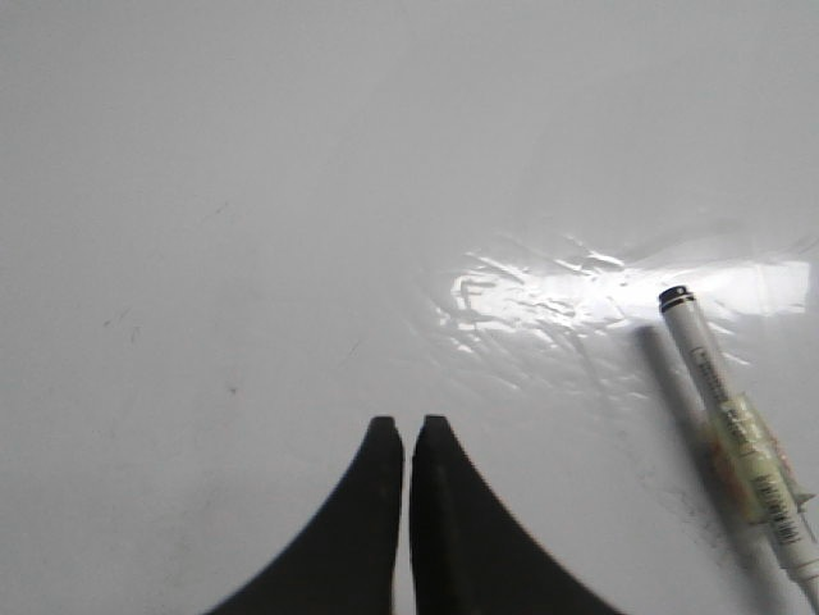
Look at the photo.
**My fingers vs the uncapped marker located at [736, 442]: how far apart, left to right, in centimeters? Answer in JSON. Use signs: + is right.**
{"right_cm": 12.7}

